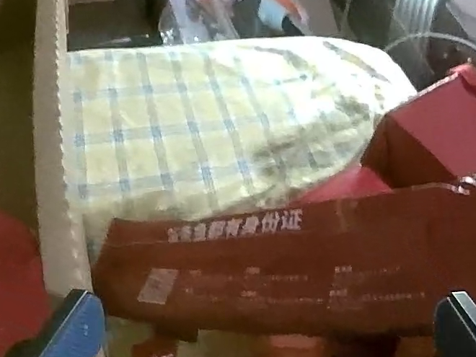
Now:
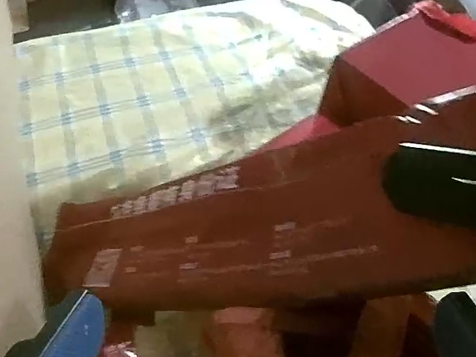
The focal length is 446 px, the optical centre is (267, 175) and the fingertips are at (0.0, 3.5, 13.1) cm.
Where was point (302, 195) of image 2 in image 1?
[360, 243]
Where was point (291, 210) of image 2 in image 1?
[350, 255]
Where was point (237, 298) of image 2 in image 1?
[296, 327]
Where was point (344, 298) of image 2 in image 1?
[390, 334]
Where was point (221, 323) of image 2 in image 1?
[277, 347]
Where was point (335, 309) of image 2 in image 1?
[370, 341]
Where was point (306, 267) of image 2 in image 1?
[361, 305]
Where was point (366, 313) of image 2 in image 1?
[400, 348]
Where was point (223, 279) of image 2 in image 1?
[283, 309]
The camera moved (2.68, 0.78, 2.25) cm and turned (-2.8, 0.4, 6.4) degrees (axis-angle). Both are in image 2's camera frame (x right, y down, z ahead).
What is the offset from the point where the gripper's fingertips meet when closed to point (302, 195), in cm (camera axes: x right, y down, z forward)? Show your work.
Match in image 1: (360, 243)
Lens distortion: small
With the camera's turn undone = (360, 243) rotated by (2.8, -0.4, -6.4) degrees = (362, 210)
Parallax in x = 362 - 302 = 60 px
Pixels from centre = 362 - 267 = 95 px
Depth = (focal length · move right - pixels from centre · move ahead) / parallax = (446 · 2.68 - 95 · 2.25) / 60 = (1195.28 - 213.75) / 60 = 981.53 / 60 = 16.4 cm
Right of the camera = (x - centre x) · depth / focal length = (302 - 267) · 16.4 / 446 = 1.3 cm
Down from the camera = (y - centre y) · depth / focal length = (195 - 175) · 16.4 / 446 = 0.7 cm
From the fingertips = (right, down, depth) - fingertips = (1.3, 0.7, 16.4) - (0.0, 3.5, 13.1) = (1.3, -2.8, 3.3) cm
Between the fingers? no
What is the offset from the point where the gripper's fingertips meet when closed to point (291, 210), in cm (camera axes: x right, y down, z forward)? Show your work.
Match in image 1: (350, 255)
Lens distortion: small
With the camera's turn undone = (350, 255) rotated by (2.8, -0.4, -6.4) degrees = (353, 223)
Parallax in x = 353 - 291 = 62 px
Pixels from centre = 353 - 267 = 86 px
Depth = (focal length · move right - pixels from centre · move ahead) / parallax = (446 · 2.68 - 86 · 2.25) / 62 = (1195.28 - 193.5) / 62 = 1001.78 / 62 = 16.2 cm
Right of the camera = (x - centre x) · depth / focal length = (291 - 267) · 16.2 / 446 = 0.9 cm
Down from the camera = (y - centre y) · depth / focal length = (210 - 175) · 16.2 / 446 = 1.3 cm
From the fingertips = (right, down, depth) - fingertips = (0.9, 1.3, 16.2) - (0.0, 3.5, 13.1) = (0.9, -2.2, 3.1) cm
Between the fingers? no
